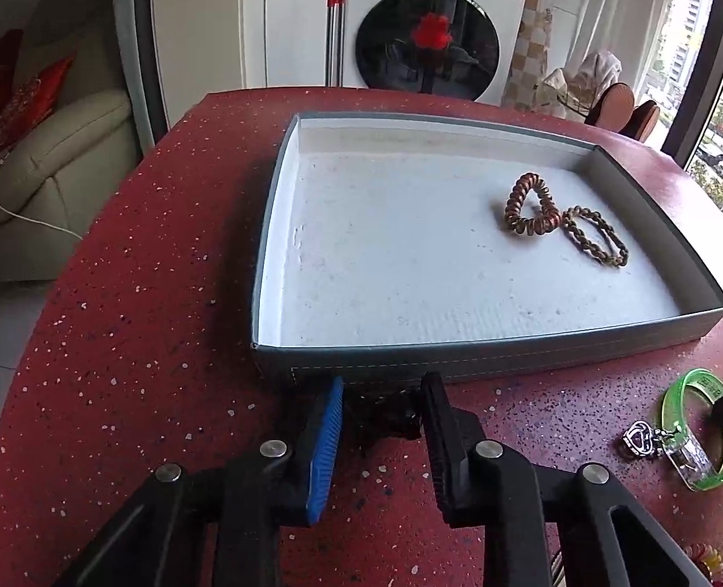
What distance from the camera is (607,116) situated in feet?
2.32

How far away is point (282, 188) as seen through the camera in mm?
202

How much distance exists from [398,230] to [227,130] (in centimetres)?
23.2

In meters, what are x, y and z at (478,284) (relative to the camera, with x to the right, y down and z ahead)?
(0.063, -0.005, 0.184)

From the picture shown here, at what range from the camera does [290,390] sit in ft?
0.47

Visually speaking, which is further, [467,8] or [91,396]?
[467,8]

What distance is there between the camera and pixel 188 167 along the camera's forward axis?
0.27 metres

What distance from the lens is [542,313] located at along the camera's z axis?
0.17m

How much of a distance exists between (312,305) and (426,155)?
17.8 centimetres

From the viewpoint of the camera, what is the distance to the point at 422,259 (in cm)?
19.4

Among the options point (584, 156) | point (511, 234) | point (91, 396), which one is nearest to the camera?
point (91, 396)

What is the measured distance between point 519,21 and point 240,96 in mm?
1102

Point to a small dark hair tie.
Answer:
(389,411)

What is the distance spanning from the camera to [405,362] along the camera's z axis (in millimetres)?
125

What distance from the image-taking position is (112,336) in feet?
0.52

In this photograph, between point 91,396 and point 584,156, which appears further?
point 584,156

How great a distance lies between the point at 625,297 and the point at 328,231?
19.7cm

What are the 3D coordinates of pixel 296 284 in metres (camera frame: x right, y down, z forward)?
(-0.034, -0.005, 0.181)
